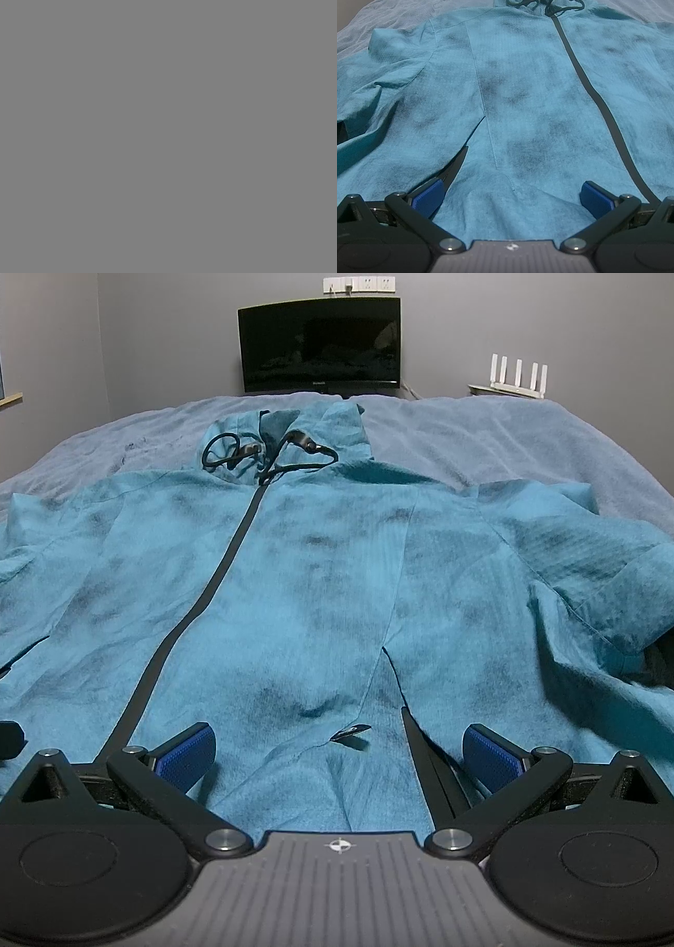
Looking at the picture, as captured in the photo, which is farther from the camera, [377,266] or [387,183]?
[387,183]

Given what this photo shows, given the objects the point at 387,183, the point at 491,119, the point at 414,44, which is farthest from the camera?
the point at 414,44

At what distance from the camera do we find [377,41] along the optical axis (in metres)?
0.337

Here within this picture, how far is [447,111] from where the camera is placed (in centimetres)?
24.9

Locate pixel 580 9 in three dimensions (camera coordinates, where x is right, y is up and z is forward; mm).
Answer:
(178, 302, 420)

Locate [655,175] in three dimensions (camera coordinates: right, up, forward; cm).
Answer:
(14.9, -3.9, 17.2)

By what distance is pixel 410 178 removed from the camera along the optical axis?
188 mm

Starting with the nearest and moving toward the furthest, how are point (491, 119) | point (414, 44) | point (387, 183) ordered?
point (387, 183)
point (491, 119)
point (414, 44)

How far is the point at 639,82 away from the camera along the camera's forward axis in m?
0.263

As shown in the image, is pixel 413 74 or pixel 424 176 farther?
pixel 413 74

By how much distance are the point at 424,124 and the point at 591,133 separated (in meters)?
0.187

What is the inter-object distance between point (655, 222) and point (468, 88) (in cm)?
25.4

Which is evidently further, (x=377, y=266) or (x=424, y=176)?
(x=424, y=176)

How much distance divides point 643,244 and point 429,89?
28.4cm

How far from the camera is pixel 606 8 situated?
0.396 meters

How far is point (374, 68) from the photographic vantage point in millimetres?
328

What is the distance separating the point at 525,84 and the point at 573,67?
0.083 meters

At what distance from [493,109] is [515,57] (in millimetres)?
114

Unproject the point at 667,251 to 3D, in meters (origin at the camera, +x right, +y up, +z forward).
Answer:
(0.051, -0.037, 0.046)

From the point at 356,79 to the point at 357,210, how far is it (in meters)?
0.351

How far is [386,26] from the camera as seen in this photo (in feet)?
1.623

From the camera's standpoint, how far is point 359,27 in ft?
1.743

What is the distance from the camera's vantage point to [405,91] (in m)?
0.269
